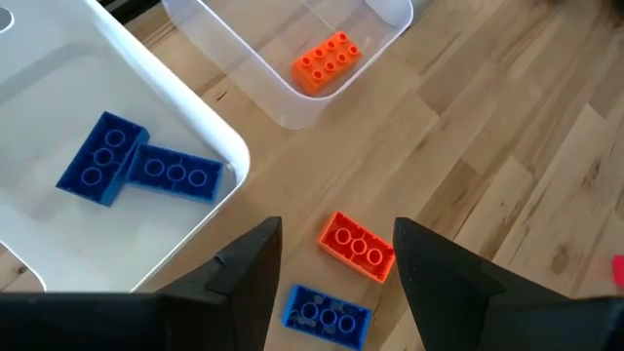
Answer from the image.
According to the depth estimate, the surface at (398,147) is 32 cm from the camera.
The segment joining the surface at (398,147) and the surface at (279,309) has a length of 19 cm.
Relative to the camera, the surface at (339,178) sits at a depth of 30 cm.
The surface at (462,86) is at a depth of 36 cm.
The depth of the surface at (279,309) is 26 cm.
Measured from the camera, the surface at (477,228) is 32 cm away.
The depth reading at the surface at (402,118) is 33 cm.
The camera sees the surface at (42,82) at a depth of 25 cm.
